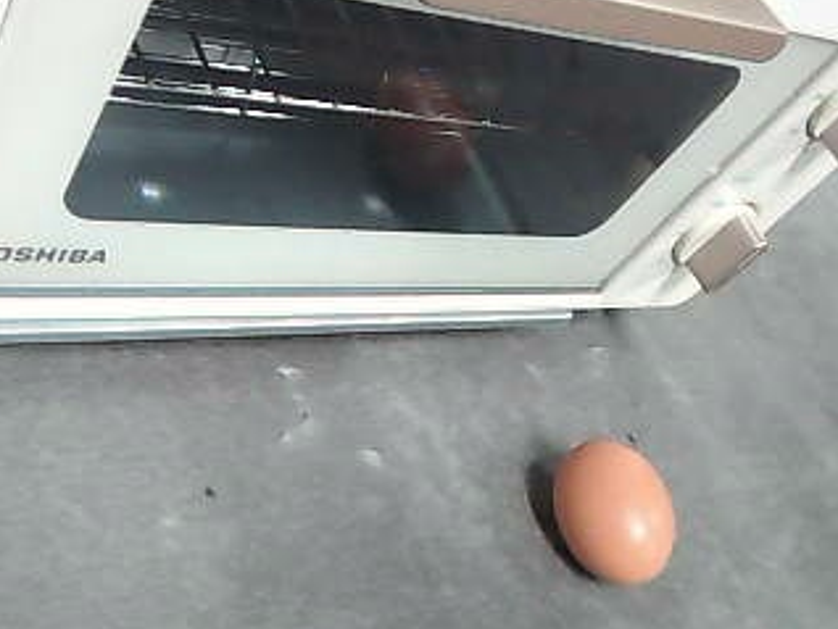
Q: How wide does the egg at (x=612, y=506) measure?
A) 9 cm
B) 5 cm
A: B
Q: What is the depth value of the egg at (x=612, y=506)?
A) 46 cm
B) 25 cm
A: A
